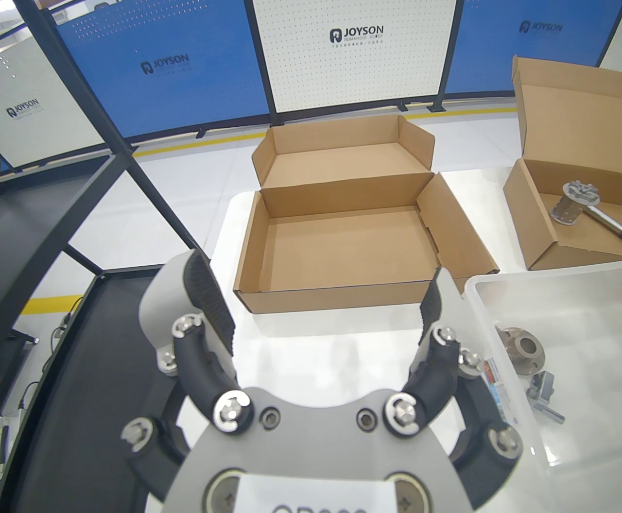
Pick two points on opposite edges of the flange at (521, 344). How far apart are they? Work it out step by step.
True span ≈ 5.6 cm
Edge pixels: (514, 327), (535, 373)
Span in the image = sqrt((535 - 514)^2 + (373 - 327)^2) = 51 px
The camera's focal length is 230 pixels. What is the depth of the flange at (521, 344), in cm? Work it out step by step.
Depth = focal length * true span / span in the image = 230 * 5.6 / 51 = 25.3 cm
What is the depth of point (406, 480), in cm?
5.2
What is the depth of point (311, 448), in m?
0.057
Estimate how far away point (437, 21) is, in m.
1.467
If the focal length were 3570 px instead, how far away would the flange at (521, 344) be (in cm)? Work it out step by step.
Depth = focal length * true span / span in the image = 3570 * 5.6 / 51 = 392.0 cm
